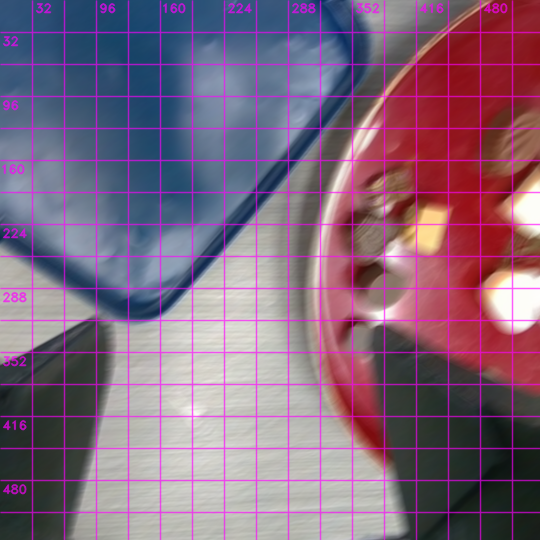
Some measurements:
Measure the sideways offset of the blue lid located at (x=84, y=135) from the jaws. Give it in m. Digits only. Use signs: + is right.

-0.073

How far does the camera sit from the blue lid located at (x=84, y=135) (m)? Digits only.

0.229

